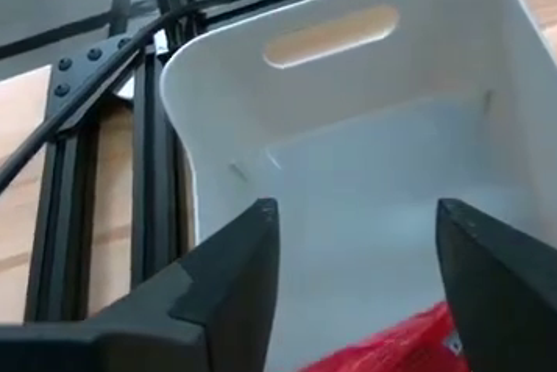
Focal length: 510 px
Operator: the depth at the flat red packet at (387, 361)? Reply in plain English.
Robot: Along the camera's viewing axis, the flat red packet at (387, 361) is 19.0cm out.
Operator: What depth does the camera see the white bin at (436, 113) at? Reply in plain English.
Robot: The camera's distance to the white bin at (436, 113) comes out to 24.7cm.
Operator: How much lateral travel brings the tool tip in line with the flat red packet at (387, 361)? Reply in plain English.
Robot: Measured left/right from the fingertips, the flat red packet at (387, 361) sits 1.8cm right.
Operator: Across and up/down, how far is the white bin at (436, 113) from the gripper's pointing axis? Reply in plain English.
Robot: The in-plane displacement from the gripper axis to the white bin at (436, 113) amounts to 4.9cm right and 2.1cm down.
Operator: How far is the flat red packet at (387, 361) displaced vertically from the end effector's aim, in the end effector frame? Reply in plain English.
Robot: Relative to where the jaws point in the wrist view, the flat red packet at (387, 361) is 9.1cm down.
